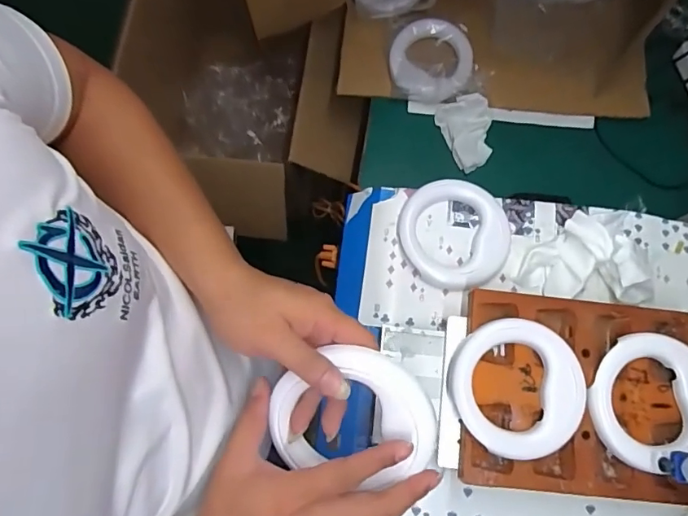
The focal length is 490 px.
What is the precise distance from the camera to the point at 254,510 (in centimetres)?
35.4

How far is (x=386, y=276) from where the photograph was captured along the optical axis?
1.872 ft

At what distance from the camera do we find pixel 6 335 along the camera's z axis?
23.2cm

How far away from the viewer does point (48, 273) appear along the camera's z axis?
0.249 metres

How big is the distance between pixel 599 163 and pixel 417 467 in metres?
0.648

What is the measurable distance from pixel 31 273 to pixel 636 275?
0.549m

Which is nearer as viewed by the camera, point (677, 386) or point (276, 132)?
point (677, 386)

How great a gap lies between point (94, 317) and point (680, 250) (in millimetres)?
630

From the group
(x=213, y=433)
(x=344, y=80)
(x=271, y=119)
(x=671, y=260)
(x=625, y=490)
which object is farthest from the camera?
(x=271, y=119)

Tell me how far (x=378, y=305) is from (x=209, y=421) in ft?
0.752

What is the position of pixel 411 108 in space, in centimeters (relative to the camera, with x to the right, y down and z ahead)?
(11.4, -25.0, 81.3)

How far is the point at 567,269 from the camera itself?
55.8 centimetres

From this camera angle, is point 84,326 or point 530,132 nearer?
point 84,326

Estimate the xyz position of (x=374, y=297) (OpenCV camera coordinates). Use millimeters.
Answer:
(37, 45, 565)

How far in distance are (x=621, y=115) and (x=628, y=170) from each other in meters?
0.091

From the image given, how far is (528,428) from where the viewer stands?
1.552 ft

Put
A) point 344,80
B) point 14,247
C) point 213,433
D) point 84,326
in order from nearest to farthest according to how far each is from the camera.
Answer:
point 14,247, point 84,326, point 213,433, point 344,80

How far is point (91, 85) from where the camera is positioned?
398mm

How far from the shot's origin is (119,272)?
0.977ft

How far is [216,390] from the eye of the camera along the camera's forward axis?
0.415 m

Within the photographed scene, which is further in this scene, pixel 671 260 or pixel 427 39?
pixel 427 39

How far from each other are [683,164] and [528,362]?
1.743ft

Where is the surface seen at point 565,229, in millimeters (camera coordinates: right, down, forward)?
(266, -34, 572)
